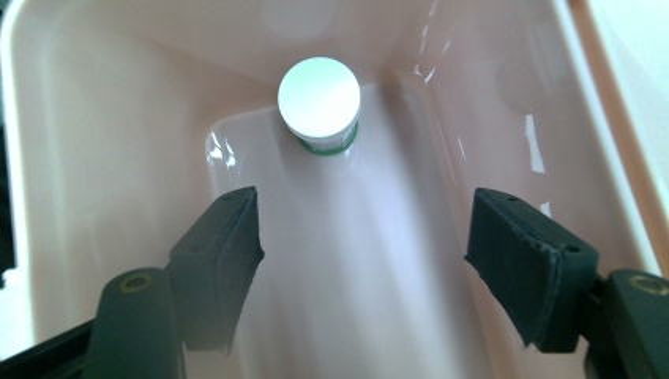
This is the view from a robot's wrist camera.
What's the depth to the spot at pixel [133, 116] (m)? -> about 0.151 m
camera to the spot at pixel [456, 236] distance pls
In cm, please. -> about 20.7 cm
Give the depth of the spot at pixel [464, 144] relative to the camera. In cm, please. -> about 19.2 cm
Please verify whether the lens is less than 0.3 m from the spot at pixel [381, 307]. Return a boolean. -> true
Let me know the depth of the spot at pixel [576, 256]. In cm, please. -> about 6.6 cm
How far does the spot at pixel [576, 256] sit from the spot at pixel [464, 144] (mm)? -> about 134 mm
